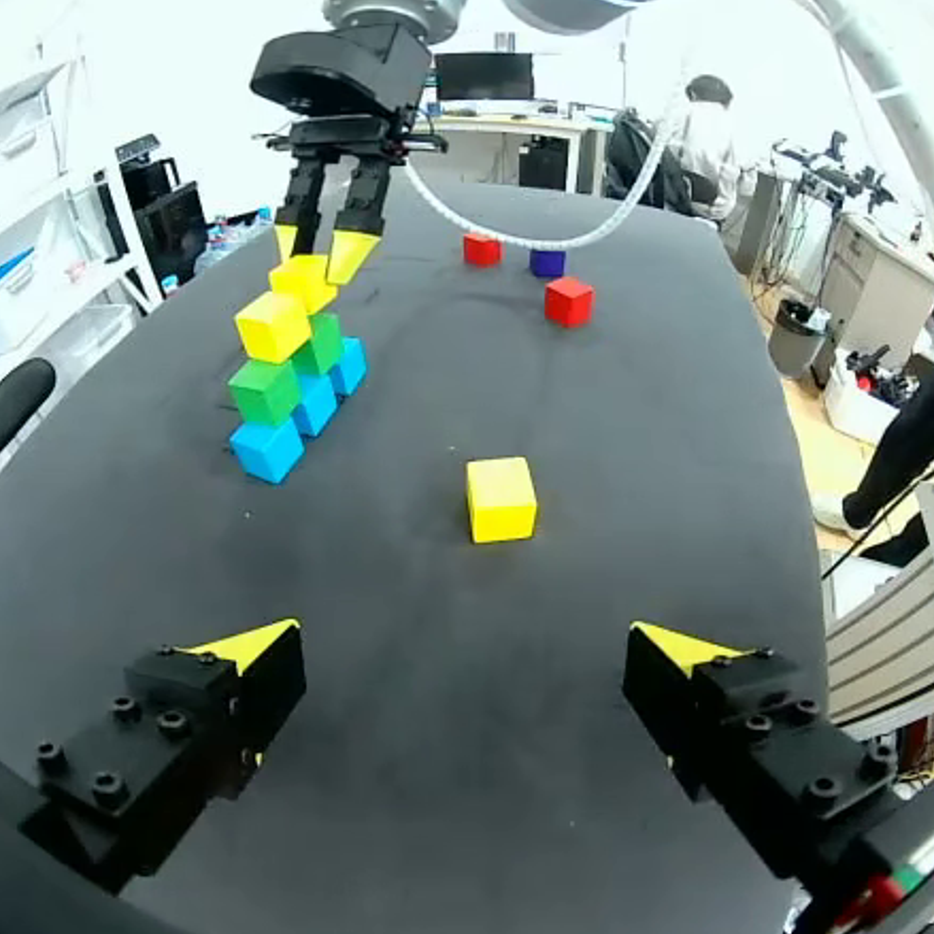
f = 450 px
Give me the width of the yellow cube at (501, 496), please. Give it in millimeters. About 32 mm
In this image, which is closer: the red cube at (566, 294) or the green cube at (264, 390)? The green cube
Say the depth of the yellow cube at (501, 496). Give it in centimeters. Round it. About 21 cm
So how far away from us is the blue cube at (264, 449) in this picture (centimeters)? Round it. About 24 cm
